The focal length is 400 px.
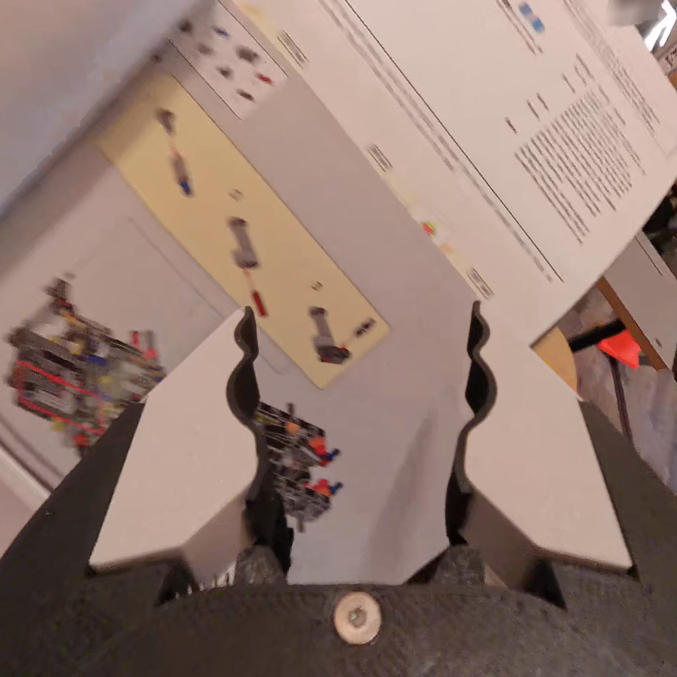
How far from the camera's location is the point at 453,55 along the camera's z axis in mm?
189

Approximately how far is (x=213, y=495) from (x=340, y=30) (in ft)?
0.651

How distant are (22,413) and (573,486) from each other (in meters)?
0.205

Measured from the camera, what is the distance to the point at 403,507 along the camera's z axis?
186 mm

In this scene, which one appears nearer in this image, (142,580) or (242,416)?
(142,580)

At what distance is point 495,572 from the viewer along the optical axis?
6.8cm

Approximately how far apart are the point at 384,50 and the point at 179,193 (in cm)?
11.3

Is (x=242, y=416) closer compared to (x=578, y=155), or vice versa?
(x=242, y=416)

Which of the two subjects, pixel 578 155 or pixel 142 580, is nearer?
pixel 142 580

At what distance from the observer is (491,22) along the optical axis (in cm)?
19.9

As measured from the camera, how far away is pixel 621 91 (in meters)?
0.223

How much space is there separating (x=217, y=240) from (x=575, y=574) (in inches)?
6.32

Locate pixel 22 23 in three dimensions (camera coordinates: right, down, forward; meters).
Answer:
(-0.107, -0.108, 0.145)

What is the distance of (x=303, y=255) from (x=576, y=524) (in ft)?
0.450

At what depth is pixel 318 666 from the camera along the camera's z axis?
0.045m

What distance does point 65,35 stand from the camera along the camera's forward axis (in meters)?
0.149

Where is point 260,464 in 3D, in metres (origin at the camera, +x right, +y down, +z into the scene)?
(-0.014, 0.024, 0.075)

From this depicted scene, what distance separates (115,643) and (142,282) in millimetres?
147

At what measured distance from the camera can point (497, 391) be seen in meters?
0.091

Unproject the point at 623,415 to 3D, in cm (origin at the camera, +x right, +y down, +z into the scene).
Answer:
(188.4, 50.8, 247.9)

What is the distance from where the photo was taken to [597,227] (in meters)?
0.196

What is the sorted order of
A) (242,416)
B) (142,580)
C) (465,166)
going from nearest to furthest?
(142,580)
(242,416)
(465,166)

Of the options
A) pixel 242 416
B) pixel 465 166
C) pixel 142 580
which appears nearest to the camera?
pixel 142 580
